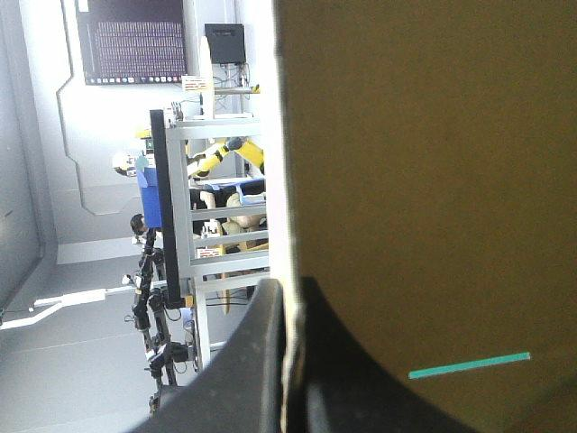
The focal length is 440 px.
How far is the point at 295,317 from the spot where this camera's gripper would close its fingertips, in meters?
0.024

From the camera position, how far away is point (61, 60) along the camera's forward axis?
14.217 feet

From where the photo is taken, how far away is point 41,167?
14.814 feet

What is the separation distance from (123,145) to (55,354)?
2.103m

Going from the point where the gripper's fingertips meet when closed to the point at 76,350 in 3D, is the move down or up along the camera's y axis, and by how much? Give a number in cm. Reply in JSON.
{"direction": "down", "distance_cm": 119.8}

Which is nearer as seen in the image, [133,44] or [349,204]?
[349,204]

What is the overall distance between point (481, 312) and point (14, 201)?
486.9cm

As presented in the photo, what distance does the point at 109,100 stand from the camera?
4.530m

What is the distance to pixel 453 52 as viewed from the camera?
0.467 feet

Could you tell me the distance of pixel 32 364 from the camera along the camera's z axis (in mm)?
3395

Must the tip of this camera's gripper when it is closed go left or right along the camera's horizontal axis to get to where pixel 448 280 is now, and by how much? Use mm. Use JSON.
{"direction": "right", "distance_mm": 55}

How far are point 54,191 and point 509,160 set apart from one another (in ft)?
16.685

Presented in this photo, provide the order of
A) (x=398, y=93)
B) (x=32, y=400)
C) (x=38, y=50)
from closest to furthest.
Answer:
(x=398, y=93) → (x=32, y=400) → (x=38, y=50)

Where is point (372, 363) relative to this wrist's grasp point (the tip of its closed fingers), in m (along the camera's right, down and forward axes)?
(0.014, -0.002, -0.043)

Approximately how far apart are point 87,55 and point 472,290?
487.9 cm

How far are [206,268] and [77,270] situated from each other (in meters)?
3.926

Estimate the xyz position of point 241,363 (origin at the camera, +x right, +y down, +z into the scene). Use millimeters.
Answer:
(-8, 29, 78)

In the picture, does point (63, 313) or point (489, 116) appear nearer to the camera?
point (489, 116)

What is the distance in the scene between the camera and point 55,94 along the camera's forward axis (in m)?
4.392

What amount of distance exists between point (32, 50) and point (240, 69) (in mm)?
1960

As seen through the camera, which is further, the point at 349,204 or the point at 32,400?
the point at 32,400

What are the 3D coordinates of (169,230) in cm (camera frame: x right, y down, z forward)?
(-33.8, 10.6, 130.4)

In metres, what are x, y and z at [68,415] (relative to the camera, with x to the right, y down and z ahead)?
(-1.426, 1.463, 2.978)

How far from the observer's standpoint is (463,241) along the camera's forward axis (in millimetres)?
153

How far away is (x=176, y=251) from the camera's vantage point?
1.323 metres

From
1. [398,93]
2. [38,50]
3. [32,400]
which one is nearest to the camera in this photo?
[398,93]

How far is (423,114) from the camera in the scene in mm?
143
